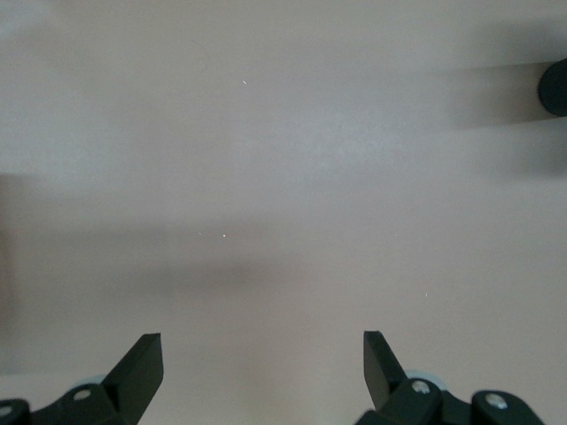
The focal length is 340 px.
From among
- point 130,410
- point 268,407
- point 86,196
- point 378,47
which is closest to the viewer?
point 130,410

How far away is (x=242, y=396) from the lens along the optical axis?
2.199ft

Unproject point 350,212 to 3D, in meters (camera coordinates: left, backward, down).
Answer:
(-0.117, -0.622, -0.003)

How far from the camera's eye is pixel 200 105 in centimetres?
60.3

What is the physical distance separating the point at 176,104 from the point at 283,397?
0.59m

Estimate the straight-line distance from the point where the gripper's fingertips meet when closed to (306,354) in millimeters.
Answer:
539

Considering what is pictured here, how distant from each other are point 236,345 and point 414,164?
1.551 feet

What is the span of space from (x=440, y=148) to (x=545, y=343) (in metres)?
0.42

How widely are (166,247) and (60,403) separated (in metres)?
0.56

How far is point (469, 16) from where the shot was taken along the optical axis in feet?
1.89

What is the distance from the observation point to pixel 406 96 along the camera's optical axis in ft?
1.95

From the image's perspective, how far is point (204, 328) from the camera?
654 millimetres

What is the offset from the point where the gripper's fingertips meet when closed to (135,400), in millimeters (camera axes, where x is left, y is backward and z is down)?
(45, 37, 10)

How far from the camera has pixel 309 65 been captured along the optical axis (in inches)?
23.31

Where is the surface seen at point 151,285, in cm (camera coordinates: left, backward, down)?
(25.4, -64.5, 13.5)

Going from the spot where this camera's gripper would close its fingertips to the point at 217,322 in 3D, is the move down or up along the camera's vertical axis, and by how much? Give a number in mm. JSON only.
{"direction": "down", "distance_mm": 148}

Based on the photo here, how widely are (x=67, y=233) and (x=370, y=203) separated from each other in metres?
0.56

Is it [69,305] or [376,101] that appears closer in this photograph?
[376,101]

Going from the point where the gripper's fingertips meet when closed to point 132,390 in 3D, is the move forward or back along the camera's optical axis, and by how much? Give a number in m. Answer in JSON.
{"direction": "back", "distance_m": 0.042}

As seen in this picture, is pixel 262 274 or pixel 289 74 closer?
pixel 289 74

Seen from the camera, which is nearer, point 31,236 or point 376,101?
point 376,101

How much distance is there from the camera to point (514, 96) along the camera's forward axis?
592mm

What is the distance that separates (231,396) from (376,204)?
46.5 cm

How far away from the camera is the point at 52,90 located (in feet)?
1.98

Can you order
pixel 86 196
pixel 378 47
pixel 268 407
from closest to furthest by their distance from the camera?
pixel 378 47 < pixel 86 196 < pixel 268 407

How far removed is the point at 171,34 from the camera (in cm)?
58.9

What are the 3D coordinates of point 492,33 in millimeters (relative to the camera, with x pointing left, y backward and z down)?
(-353, -580, -309)
